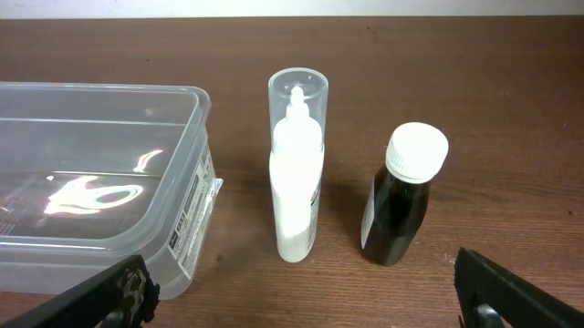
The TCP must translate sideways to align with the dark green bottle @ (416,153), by 0.07 m right.
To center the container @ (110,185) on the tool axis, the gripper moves 0.17 m left and 0.07 m down.
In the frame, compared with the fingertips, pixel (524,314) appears lower.
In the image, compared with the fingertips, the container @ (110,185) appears higher.
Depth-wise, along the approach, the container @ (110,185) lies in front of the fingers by 0.18 m.
